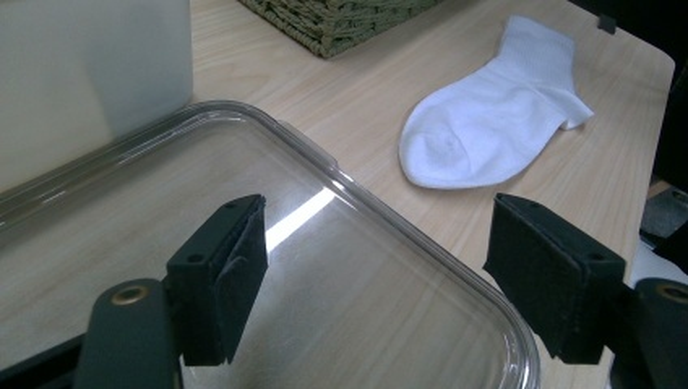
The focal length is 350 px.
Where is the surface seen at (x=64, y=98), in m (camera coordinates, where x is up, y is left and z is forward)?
(0.036, 0.105, 0.130)

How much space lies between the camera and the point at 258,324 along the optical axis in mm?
134

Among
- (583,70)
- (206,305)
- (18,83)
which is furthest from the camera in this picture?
(583,70)

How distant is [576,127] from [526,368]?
0.685ft

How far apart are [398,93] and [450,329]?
0.159 meters

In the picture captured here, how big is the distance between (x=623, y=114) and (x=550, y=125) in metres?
0.114

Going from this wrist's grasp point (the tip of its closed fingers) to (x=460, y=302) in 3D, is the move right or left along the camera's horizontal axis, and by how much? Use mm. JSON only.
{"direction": "right", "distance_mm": 43}

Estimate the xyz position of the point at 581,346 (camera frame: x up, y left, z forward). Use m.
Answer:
(-0.032, -0.050, 0.074)

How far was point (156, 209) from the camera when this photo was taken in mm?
151

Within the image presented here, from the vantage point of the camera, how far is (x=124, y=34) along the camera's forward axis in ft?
0.433

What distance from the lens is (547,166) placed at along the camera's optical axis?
237mm

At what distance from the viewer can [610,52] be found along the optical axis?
378mm

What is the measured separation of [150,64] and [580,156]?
10.82 inches

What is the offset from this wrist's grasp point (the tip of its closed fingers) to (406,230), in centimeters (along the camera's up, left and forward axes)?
(-1.1, -2.1, 6.2)

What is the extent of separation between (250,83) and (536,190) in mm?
189

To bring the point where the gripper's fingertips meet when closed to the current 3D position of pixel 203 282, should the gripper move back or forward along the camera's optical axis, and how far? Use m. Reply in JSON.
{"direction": "back", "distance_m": 0.050}

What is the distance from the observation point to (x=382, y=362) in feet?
0.450

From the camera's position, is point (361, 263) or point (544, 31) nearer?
point (361, 263)

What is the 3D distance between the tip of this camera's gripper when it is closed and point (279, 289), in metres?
0.057

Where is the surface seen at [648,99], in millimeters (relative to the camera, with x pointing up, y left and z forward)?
(90, -288, 331)

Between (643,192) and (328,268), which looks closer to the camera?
(328,268)

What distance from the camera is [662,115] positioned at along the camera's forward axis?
0.319m

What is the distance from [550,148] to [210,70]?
9.27 inches

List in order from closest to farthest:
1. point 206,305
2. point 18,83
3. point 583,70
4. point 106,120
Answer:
point 206,305 < point 18,83 < point 106,120 < point 583,70

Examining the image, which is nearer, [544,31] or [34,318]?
[34,318]

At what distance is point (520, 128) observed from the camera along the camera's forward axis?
24.9 cm

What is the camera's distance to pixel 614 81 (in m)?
0.337
